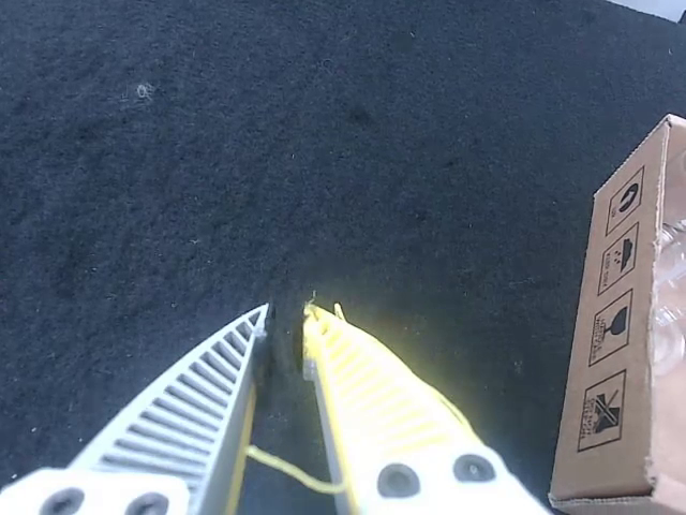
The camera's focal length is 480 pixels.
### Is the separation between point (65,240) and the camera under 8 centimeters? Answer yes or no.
No.

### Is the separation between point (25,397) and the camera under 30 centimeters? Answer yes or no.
Yes.

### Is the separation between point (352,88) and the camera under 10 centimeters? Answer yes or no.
No.

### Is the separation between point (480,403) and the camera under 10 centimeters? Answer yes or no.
No.

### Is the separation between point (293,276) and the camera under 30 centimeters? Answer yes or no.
Yes.

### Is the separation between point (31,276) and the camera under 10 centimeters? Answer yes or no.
No.

